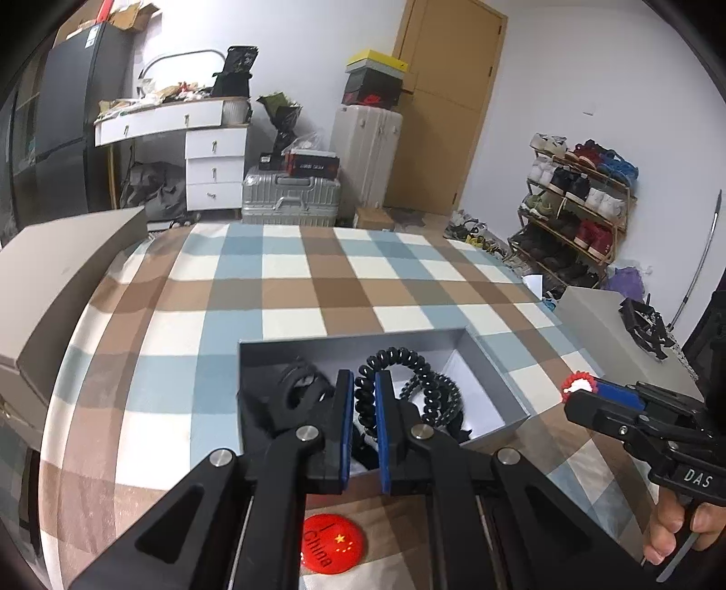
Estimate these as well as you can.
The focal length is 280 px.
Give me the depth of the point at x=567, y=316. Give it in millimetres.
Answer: about 424 millimetres
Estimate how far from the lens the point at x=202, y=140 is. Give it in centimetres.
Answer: about 106.3 centimetres
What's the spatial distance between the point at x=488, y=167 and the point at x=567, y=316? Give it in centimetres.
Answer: about 195.6 centimetres
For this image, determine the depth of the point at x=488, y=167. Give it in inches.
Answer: about 73.6 inches
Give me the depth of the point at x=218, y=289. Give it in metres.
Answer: about 0.298 metres
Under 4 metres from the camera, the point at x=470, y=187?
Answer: yes
